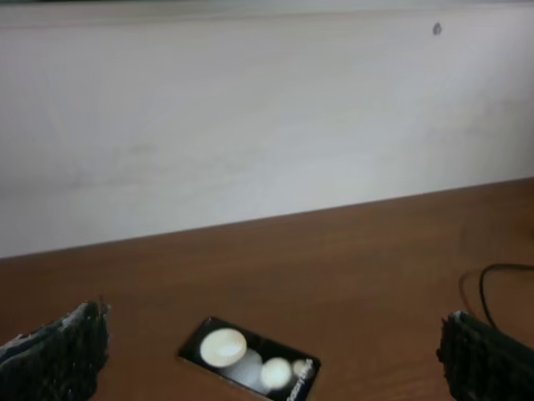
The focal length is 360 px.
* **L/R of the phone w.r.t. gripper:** left
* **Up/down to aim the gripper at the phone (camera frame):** down
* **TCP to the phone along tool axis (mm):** 224
